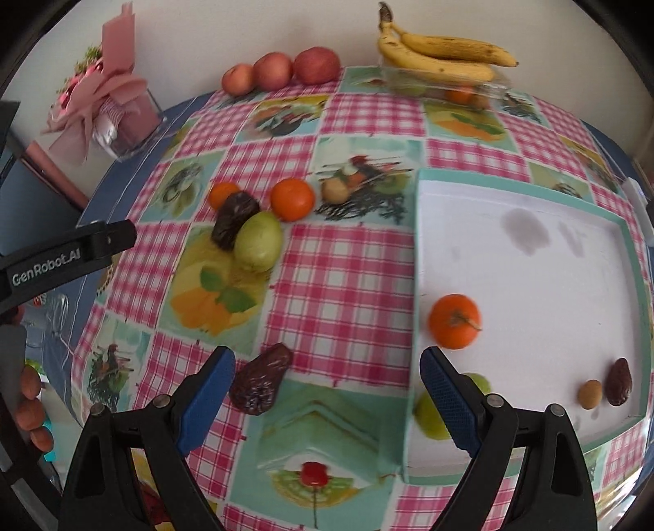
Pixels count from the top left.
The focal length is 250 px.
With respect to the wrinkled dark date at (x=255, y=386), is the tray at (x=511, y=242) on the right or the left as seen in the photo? right
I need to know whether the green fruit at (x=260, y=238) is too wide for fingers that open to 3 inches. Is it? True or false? false
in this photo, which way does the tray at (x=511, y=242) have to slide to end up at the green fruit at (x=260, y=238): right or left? left
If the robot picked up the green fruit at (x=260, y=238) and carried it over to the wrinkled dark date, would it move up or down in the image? down
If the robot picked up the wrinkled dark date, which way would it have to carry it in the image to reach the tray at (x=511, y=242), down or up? up
